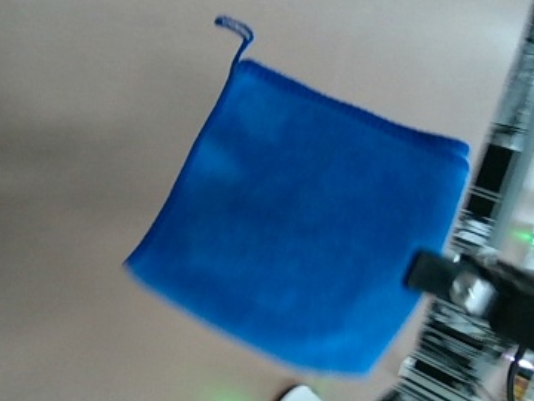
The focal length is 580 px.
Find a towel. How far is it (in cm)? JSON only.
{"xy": [304, 202], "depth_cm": 31.6}
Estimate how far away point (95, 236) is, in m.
0.529
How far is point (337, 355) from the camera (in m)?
0.324
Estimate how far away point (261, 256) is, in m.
0.320
